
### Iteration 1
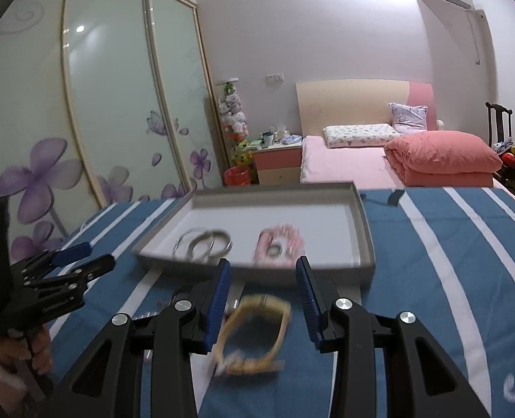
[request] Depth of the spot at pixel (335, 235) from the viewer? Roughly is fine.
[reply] 1 ft

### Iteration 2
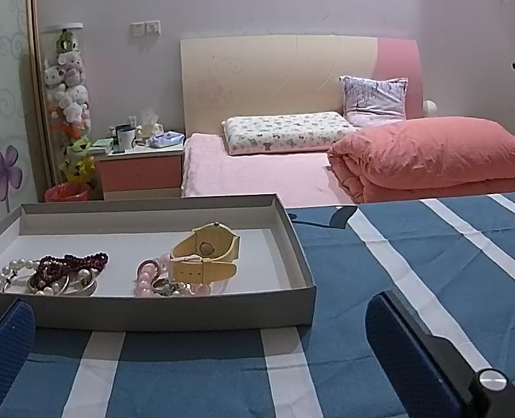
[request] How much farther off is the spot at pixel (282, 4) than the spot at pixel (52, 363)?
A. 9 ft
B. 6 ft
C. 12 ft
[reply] B.
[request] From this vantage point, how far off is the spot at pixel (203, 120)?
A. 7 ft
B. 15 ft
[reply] A.
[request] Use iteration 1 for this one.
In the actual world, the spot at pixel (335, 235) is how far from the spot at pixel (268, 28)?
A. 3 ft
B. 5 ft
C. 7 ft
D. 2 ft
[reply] C.
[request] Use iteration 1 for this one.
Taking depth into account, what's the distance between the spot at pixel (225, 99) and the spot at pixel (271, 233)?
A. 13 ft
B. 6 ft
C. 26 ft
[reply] B.
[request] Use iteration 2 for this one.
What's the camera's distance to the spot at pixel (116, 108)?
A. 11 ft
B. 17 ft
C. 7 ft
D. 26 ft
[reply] C.
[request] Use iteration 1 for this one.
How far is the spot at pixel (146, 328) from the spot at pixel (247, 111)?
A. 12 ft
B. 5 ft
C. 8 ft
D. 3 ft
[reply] C.
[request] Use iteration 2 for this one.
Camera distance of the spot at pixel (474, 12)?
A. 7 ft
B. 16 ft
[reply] A.
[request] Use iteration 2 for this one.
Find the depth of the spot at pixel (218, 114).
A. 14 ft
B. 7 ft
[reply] B.
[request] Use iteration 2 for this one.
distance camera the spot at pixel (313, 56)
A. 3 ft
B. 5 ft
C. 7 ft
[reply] C.
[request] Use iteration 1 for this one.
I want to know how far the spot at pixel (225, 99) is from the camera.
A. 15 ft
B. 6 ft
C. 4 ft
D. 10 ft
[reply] B.
